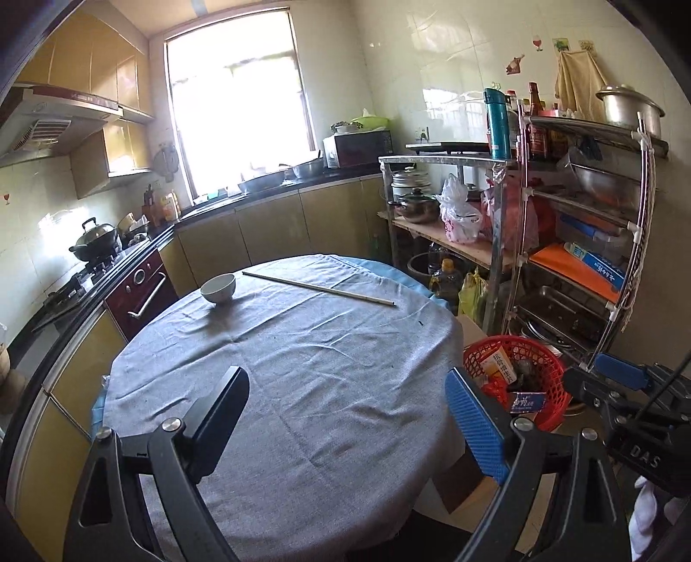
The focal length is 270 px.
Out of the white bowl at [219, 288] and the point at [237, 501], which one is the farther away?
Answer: The white bowl at [219, 288].
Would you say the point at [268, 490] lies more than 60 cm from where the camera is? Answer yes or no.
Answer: No.
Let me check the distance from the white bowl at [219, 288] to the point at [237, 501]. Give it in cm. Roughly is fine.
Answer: 60 cm.
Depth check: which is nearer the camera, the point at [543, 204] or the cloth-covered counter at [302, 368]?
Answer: The cloth-covered counter at [302, 368].
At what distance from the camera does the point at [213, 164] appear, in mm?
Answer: 1851 mm.
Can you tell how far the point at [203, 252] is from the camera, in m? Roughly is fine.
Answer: 1.57 m.
